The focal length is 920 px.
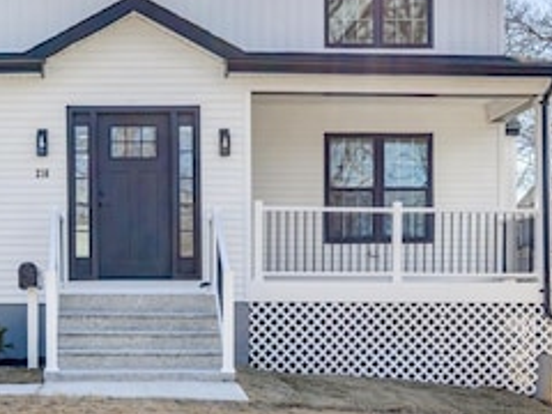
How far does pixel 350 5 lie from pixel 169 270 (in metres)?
4.88

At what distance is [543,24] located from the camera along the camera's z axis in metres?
29.9

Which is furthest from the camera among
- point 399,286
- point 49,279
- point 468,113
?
point 468,113

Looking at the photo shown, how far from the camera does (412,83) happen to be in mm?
12730

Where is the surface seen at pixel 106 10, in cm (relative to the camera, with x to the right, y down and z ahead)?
(-223, -259, 1202)

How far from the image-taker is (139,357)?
10376mm

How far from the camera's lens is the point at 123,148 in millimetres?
12188

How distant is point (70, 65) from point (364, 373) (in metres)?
5.58

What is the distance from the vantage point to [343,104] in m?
14.1

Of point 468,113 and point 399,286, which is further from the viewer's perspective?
point 468,113

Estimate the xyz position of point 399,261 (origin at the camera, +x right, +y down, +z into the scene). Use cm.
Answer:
(156, 70, 1210)

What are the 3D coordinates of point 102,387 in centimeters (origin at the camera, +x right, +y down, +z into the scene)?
(-182, 189, 944)

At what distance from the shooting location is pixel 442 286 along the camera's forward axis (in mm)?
12248

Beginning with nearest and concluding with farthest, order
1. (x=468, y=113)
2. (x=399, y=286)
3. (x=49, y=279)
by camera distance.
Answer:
(x=49, y=279) → (x=399, y=286) → (x=468, y=113)

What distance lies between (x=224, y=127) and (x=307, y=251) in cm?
247

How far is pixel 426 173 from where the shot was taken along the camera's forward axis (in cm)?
1437

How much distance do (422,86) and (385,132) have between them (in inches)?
64.5

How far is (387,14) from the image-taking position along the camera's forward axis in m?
14.0

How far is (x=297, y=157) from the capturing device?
14.1 m

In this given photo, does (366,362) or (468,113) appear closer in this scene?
(366,362)

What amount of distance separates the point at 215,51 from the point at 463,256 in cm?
481

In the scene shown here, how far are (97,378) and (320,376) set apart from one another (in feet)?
9.89
